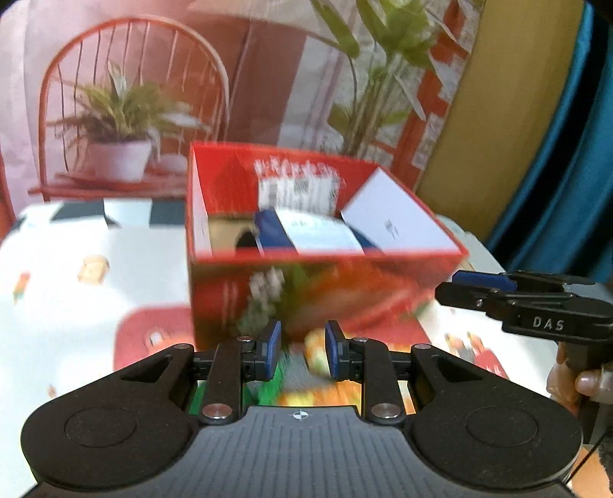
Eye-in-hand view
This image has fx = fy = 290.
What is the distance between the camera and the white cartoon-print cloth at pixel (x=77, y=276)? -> Approximately 11.0 inches.
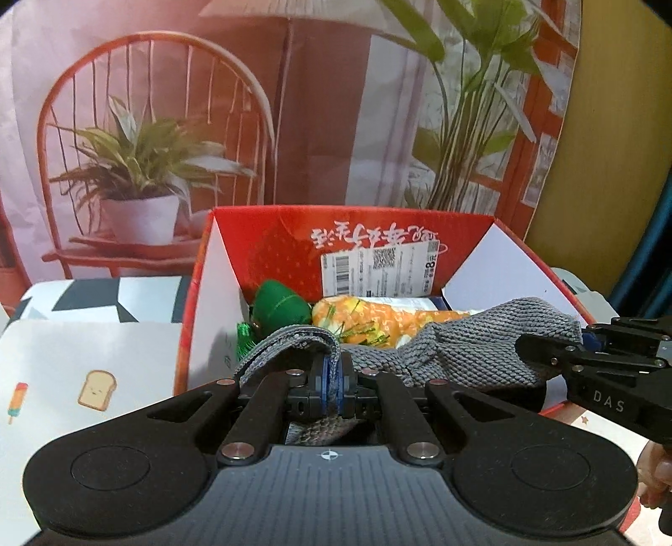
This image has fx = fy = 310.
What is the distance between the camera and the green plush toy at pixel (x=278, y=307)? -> Approximately 10.2 inches.
